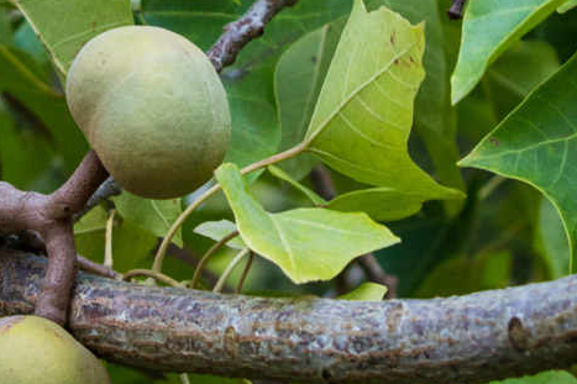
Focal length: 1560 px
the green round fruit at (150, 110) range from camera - 448 mm
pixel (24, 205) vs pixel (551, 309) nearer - pixel (551, 309)
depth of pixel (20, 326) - 461 mm
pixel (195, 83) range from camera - 455 mm
